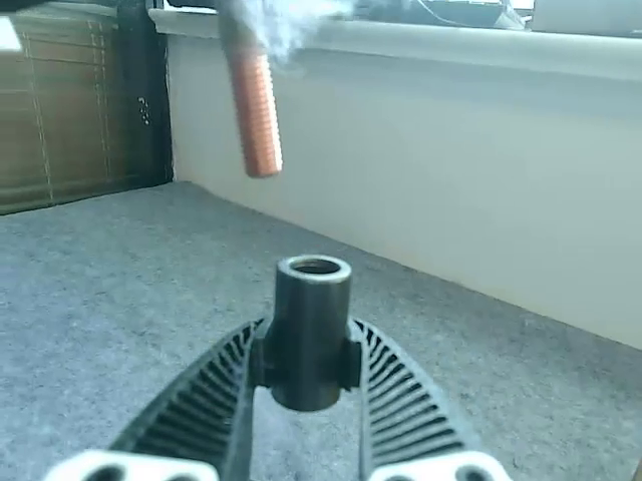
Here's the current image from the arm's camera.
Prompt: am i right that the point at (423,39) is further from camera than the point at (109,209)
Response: no

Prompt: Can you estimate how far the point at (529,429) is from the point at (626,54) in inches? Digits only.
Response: 11.8

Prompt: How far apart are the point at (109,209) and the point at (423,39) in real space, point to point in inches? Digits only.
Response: 19.1

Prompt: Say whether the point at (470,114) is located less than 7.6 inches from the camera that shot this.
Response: no

